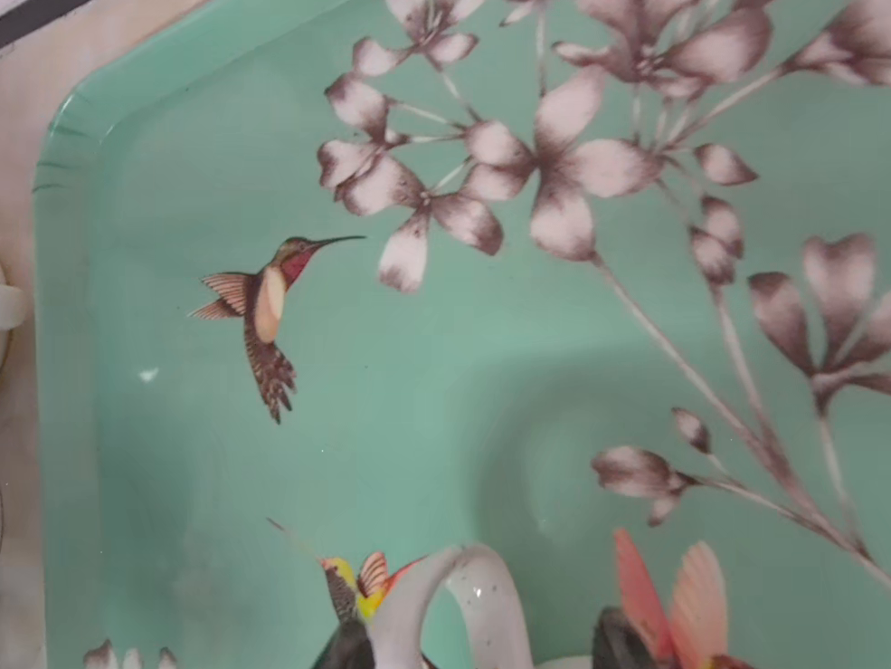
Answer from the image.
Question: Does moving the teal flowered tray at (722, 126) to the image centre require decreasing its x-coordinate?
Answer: yes

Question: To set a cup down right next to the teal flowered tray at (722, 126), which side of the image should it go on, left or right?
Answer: right

